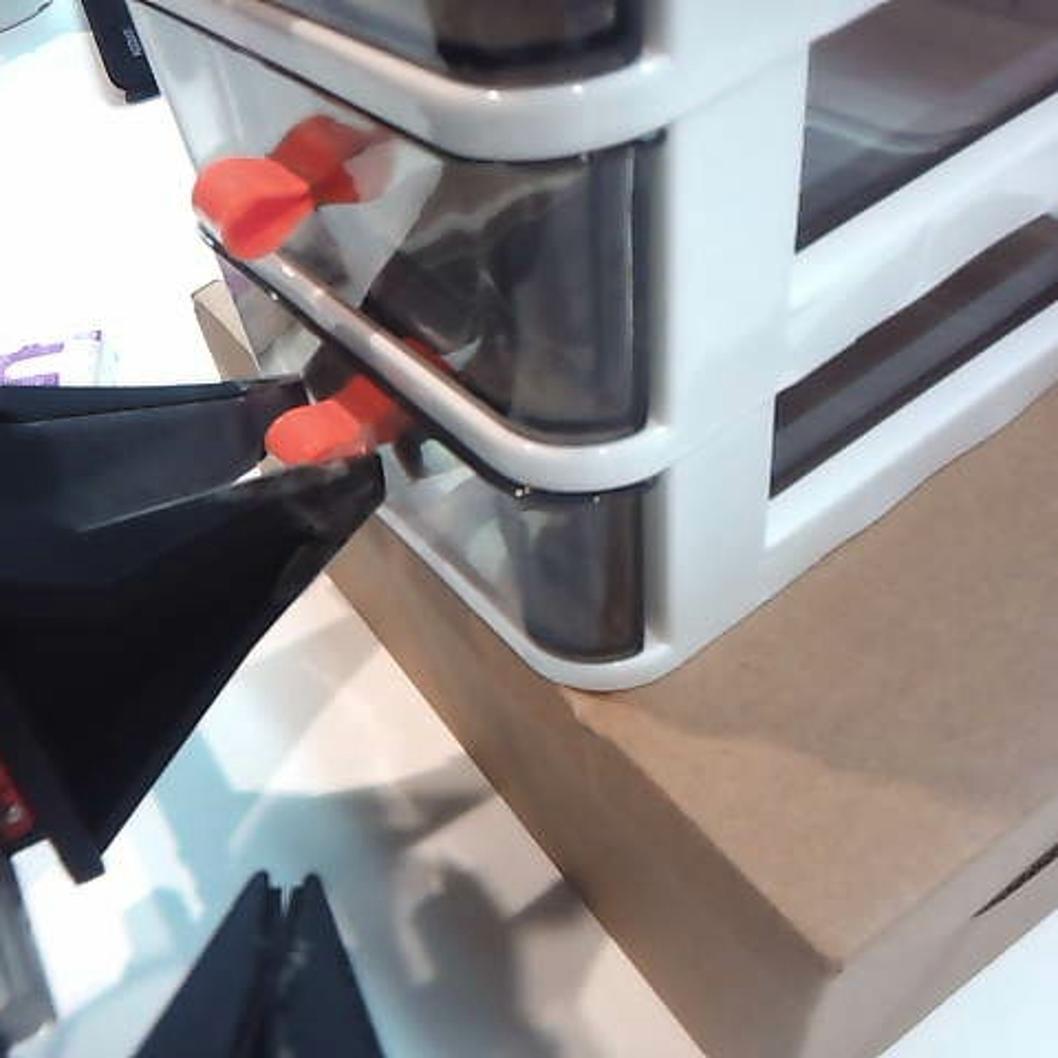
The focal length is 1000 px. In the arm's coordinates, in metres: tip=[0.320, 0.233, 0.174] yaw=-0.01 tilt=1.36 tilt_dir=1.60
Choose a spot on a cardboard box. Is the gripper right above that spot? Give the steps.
Cardboard box: at (814, 825)
Going straight down, the gripper lands: below the image
Offset right in the image ≈ 0.066 m
Offset up in the image ≈ 0.037 m
Image right, in the arm's axes = (cos(yaw), sin(yaw)) = (cos(-0.01), sin(-0.01)) = (1.000, -0.010)
Image up, in the arm's axes = (-sin(yaw), cos(yaw)) = (0.010, 1.000)
Move = offset right · image right + offset up · image up = 0.066 · (1.000, -0.010) + 0.037 · (0.010, 1.000) = (0.066, 0.036) m
New position = tip + move = (0.320, 0.233) + (0.066, 0.036) = (0.386, 0.269) m
Length of the move = √(0.066² + 0.036²) = 0.075 m
Lined up (within 0.02 m)? 0.075 ≥ 0.02, so no
